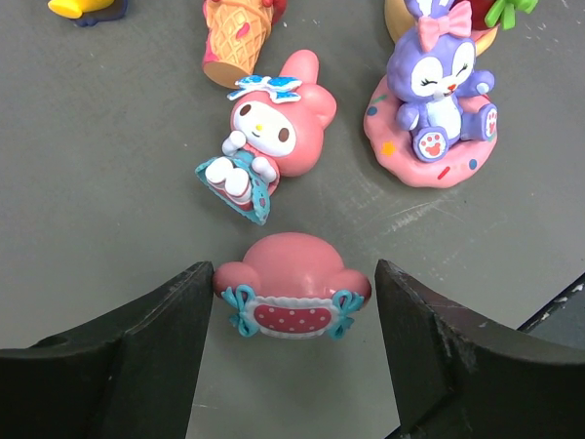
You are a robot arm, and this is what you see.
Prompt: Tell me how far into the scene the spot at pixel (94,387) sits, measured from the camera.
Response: About 6 centimetres

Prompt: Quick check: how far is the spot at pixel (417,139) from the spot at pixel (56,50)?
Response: About 18 centimetres

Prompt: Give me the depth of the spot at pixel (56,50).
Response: About 19 centimetres

